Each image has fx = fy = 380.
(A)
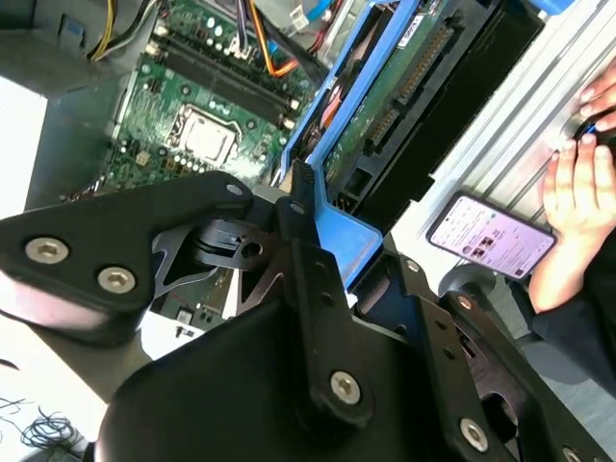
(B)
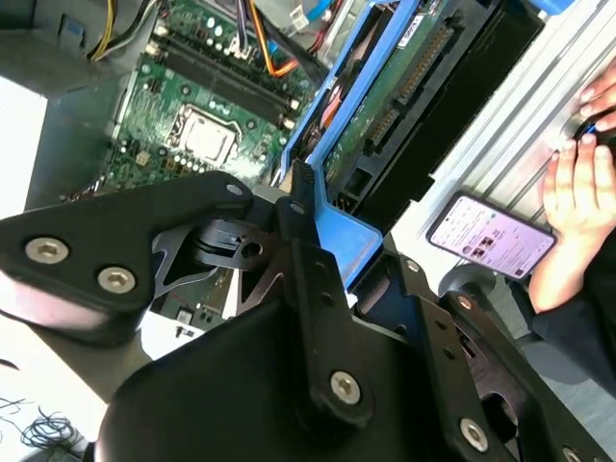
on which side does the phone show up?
right
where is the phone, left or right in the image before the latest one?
right
